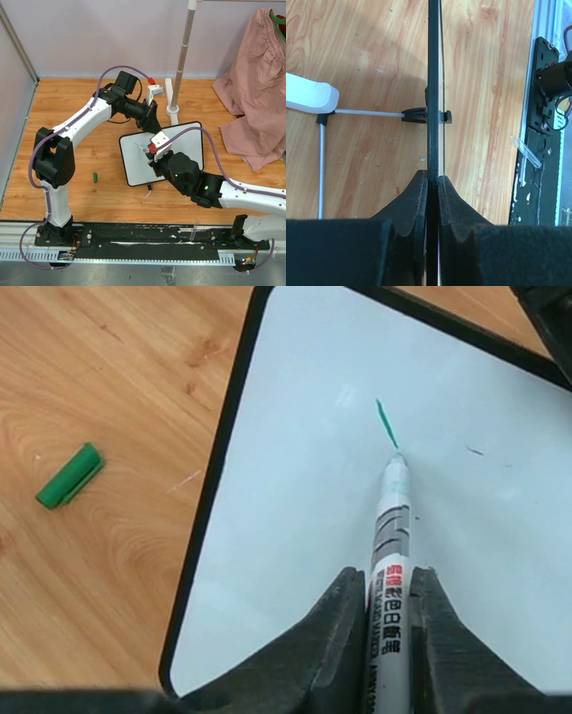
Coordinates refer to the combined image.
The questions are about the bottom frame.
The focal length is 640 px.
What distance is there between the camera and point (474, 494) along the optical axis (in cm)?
19.5

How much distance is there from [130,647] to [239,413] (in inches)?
6.66

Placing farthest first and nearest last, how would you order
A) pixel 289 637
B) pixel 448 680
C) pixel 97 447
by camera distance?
pixel 97 447, pixel 289 637, pixel 448 680

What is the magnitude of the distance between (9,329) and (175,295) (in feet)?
0.340

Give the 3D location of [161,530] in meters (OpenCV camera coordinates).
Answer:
(-0.066, 0.017, 0.373)

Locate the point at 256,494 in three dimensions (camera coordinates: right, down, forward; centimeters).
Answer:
(-0.9, -0.2, 23.4)

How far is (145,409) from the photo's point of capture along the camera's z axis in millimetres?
412

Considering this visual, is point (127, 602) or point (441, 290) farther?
point (441, 290)

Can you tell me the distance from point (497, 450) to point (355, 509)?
0.177 feet

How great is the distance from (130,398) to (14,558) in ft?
0.374

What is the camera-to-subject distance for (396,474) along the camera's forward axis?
0.631 feet

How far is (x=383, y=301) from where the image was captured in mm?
190

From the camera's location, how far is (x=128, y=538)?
0.372m

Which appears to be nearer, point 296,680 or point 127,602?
point 296,680

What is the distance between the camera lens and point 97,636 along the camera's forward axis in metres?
0.348

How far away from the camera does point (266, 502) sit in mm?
233

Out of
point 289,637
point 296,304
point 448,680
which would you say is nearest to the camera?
point 448,680

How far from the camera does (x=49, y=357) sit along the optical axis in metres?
0.433

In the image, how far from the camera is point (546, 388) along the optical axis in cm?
17.5

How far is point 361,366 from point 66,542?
233mm

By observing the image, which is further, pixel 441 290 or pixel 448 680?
pixel 441 290

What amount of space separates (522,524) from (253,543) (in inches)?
3.94

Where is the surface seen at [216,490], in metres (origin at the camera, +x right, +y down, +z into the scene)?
(-0.024, -0.004, 0.243)
